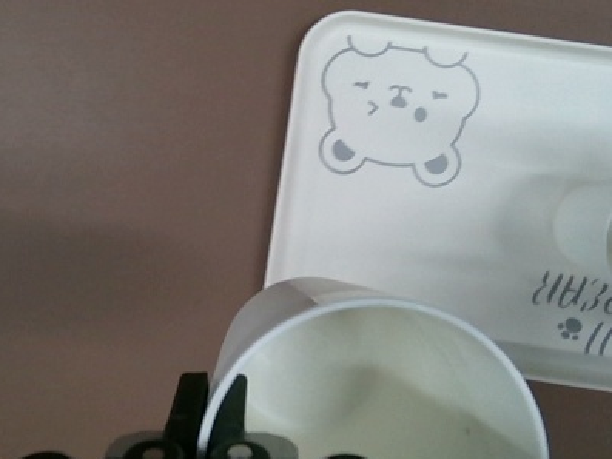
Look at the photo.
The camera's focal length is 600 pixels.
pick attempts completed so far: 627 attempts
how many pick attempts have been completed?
627 attempts have been completed so far.
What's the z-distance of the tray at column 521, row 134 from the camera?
40.4cm
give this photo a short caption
gripper at the rim of a cup
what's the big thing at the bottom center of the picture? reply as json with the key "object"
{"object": "white cup"}
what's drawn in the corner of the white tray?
an upside-down cartoon bear face
